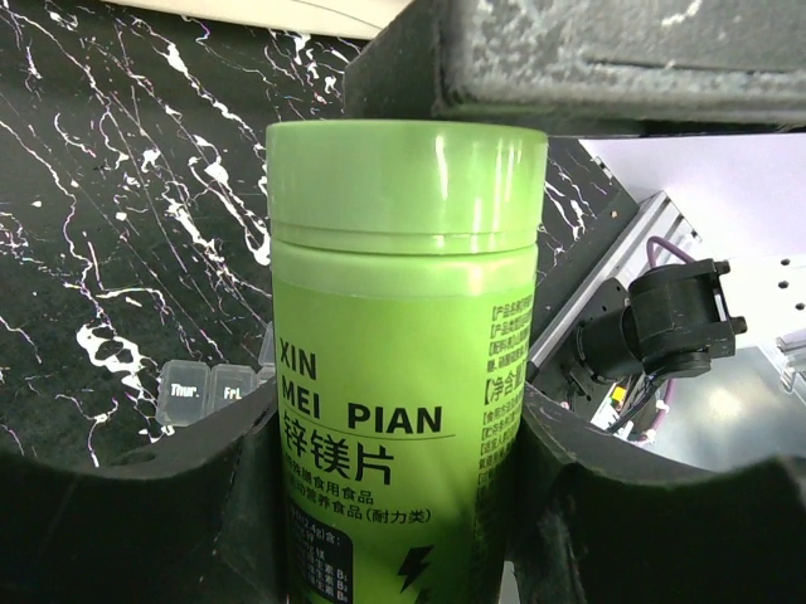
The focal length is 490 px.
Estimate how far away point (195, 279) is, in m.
0.35
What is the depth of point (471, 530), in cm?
9.1
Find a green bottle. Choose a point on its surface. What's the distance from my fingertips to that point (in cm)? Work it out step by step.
Where the fingertips would meet: at (398, 370), depth: about 14.9 cm
Green bottle: at (404, 220), depth: about 6.8 cm
Forward = object depth - fingertip depth = 6.8 - 14.9 = -8.1 cm
Right of the fingertips: about 0.2 cm
Down from the fingertips: about -3.1 cm
Distance = sqrt(forward^2 + right^2 + down^2) = sqrt((-8.1)^2 + 0.2^2 + (-3.1)^2) = 8.7 cm
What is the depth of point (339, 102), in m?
0.47
